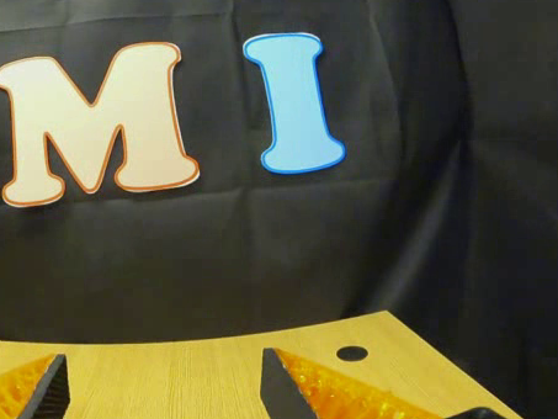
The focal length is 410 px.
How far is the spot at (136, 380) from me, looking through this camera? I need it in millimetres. 596
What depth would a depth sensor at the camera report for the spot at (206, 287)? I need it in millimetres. 772
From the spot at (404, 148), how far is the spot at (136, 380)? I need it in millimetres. 763
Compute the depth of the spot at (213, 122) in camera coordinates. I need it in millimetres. 734
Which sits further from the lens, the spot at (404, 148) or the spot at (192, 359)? spot at (404, 148)
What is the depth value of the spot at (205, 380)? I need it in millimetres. 618
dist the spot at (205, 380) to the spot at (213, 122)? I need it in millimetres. 539
